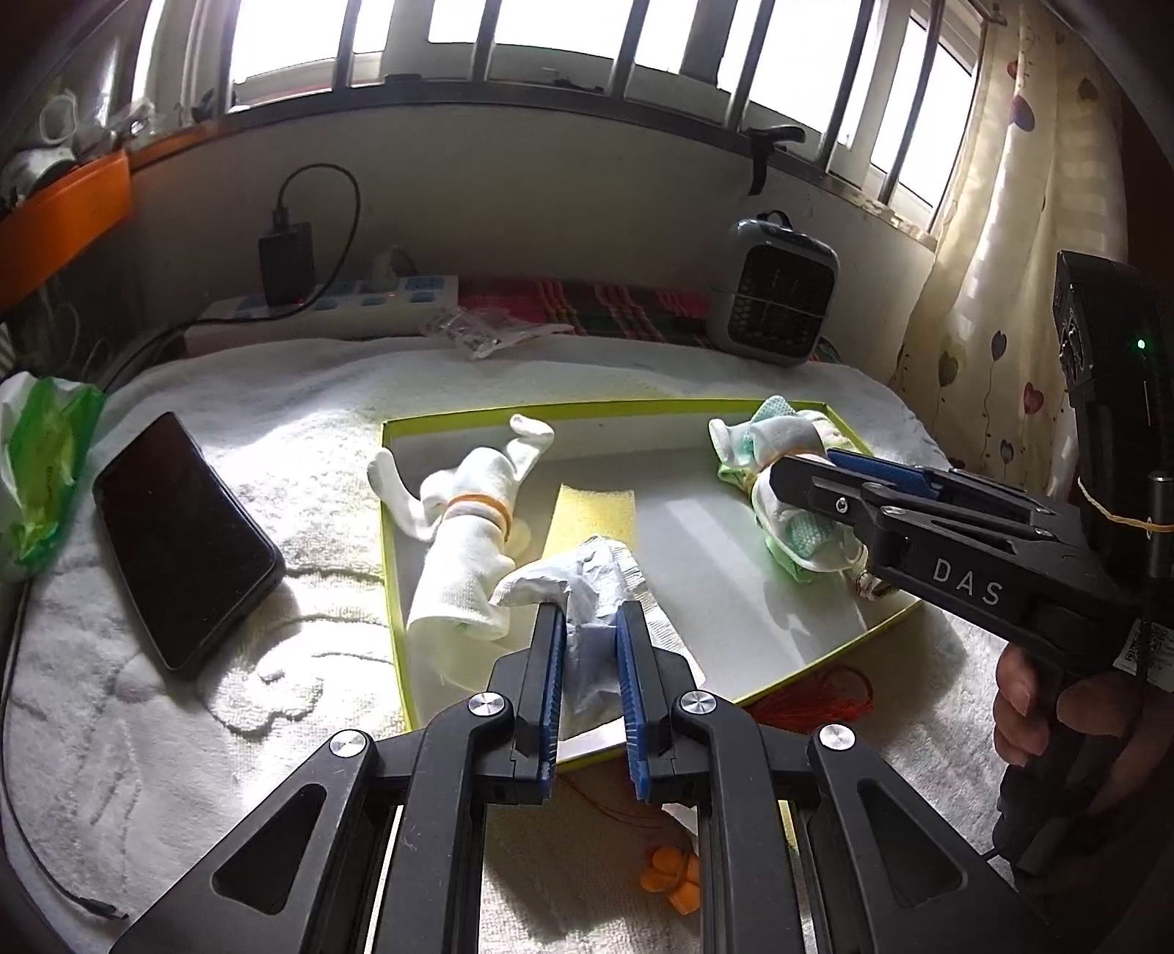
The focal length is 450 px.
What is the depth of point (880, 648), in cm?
18.9
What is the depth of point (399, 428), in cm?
18.6
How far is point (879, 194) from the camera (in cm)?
43.8
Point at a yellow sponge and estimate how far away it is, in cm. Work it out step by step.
Position in the image: (580, 514)
Endpoints: (551, 520), (635, 520)
Size in the image = 635 - 551 = 84 px
Real size ≈ 3.2 cm
Distance from the camera = focal length × real size / size in the image = 450 × 3.2 / 84 = 17.1 cm
